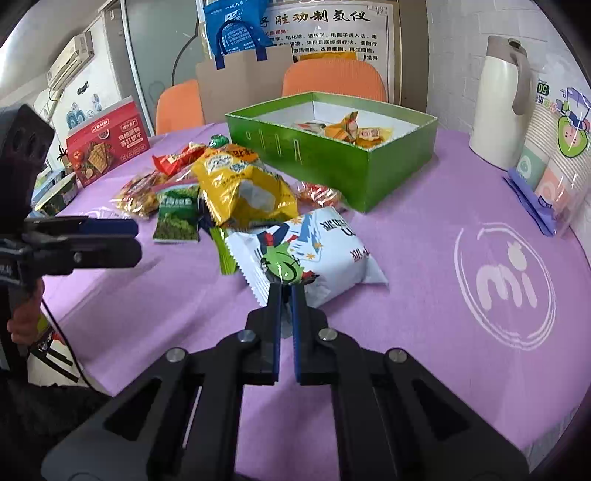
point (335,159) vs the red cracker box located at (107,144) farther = The red cracker box located at (107,144).
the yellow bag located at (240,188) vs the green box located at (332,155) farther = The green box.
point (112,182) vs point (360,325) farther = Point (112,182).
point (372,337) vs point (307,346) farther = Point (372,337).
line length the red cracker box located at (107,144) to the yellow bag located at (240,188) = 53.1 cm.
